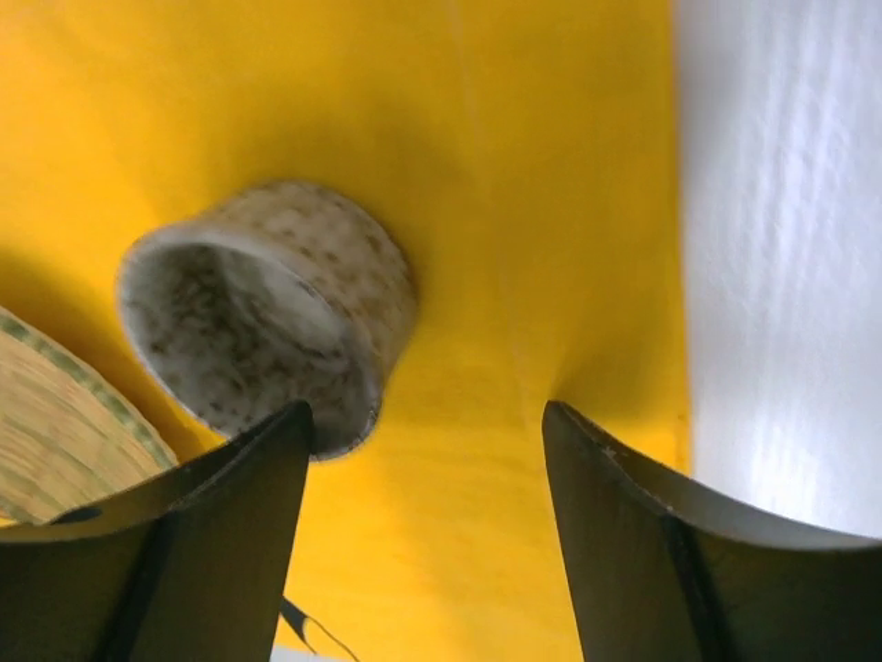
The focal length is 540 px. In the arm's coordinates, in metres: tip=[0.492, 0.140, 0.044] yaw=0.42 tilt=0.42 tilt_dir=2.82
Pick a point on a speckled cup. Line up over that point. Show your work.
Speckled cup: at (265, 302)
Where the gripper would land: (445, 373)
Error right in the picture: about -0.046 m
Error up in the picture: about 0.025 m
Picture right, in the arm's axes = (cos(yaw), sin(yaw)) = (cos(0.42), sin(0.42)) = (0.913, 0.408)
Picture up, in the arm's axes = (-sin(yaw), cos(yaw)) = (-0.408, 0.913)
Move = error right * picture right + error up * picture up = -0.046 * (0.913, 0.408) + 0.025 * (-0.408, 0.913) = (-0.052, 0.004) m
Goal = tip + move = (0.492, 0.140) + (-0.052, 0.004) = (0.440, 0.144) m
Length of the move = sqrt((-0.052)^2 + 0.004^2) = 0.052 m
Lined up before moving (within 0.02 m)? 0.052 >= 0.02, so no
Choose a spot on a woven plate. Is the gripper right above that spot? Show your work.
Woven plate: at (77, 444)
Where the gripper would land: (445, 373)
Error right in the picture: about -0.183 m
Error up in the picture: about -0.090 m
Picture right, in the arm's axes = (cos(yaw), sin(yaw)) = (cos(0.42), sin(0.42)) = (0.913, 0.408)
Picture up, in the arm's axes = (-sin(yaw), cos(yaw)) = (-0.408, 0.913)
Move = error right * picture right + error up * picture up = -0.183 * (0.913, 0.408) + (-0.090) * (-0.408, 0.913) = (-0.130, -0.157) m
Goal = tip + move = (0.492, 0.140) + (-0.130, -0.157) = (0.362, -0.017) m
Length of the move = sqrt((-0.130)^2 + (-0.157)^2) = 0.204 m
Lined up (within 0.02 m)? 0.204 >= 0.02, so no
